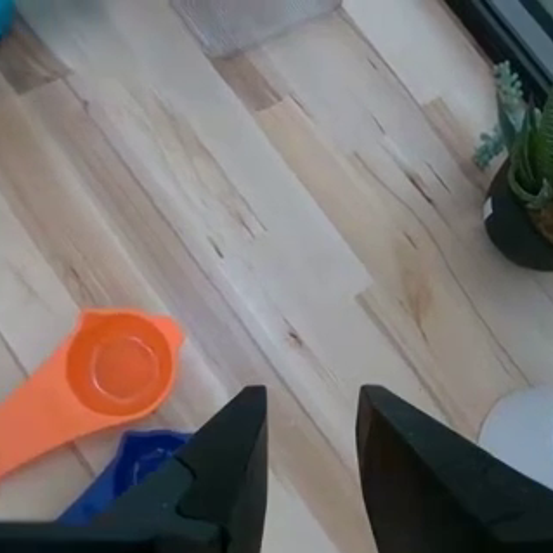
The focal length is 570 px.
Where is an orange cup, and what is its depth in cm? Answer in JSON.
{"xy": [103, 382], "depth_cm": 30.9}
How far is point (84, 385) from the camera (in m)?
0.302
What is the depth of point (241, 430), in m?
0.083
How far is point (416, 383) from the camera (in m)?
0.377
